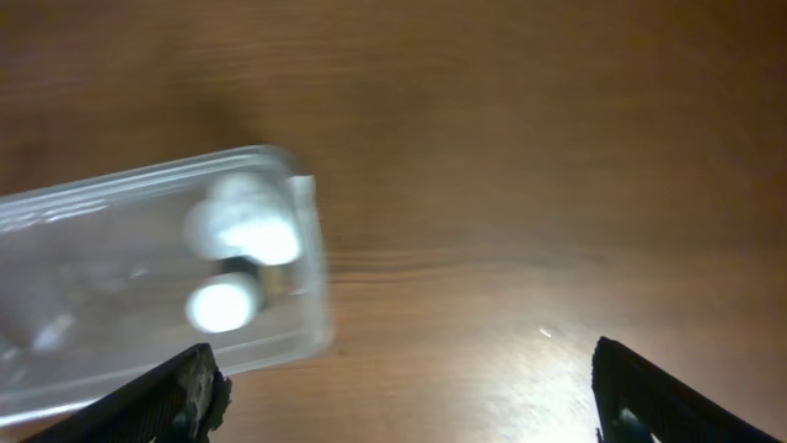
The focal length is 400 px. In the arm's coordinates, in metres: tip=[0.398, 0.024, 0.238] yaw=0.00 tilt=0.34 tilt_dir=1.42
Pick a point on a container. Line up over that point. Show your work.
Container: pixel (107, 260)
Spot straight below the gripper: (375, 233)
Offset right in the picture ≈ -0.226 m
Offset up in the picture ≈ -0.024 m
Picture right, in the arm's axes = (cos(yaw), sin(yaw)) = (cos(0.00), sin(0.00)) = (1.000, 0.000)
Picture up, in the arm's axes = (-sin(yaw), cos(yaw)) = (0.000, 1.000)
Move = offset right × picture right + offset up × picture up = -0.226 × (1.000, 0.000) + (-0.024) × (0.000, 1.000) = (-0.226, -0.024) m
Goal = tip + move = (0.398, 0.024) + (-0.226, -0.024) = (0.172, 0.000) m
Distance to move = √((-0.226)² + (-0.024)²) = 0.227 m
Lined up before the move (within 0.02 m)? 0.227 ≥ 0.02, so no
